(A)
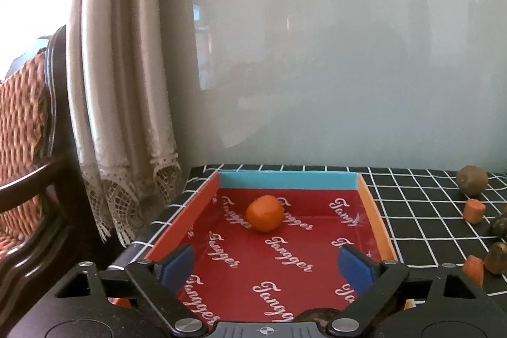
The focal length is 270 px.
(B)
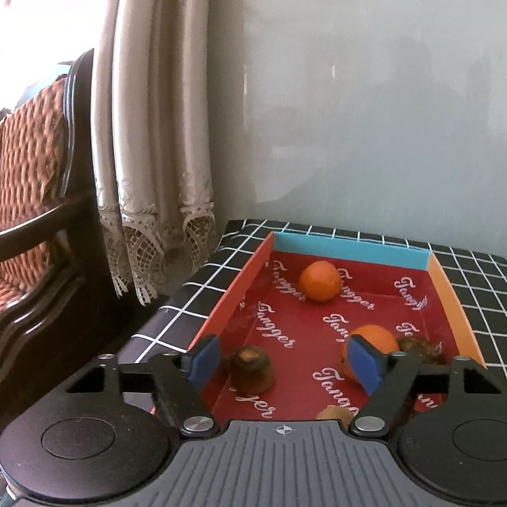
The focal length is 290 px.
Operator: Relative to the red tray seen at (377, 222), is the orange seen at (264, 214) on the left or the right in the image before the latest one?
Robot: left
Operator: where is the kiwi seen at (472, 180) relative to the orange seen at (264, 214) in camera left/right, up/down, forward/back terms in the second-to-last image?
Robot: 308 mm to the right, 37 mm up, 31 mm forward
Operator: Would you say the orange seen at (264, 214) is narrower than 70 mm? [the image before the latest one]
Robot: yes
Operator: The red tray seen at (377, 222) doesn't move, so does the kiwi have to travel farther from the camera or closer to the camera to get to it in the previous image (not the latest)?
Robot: closer
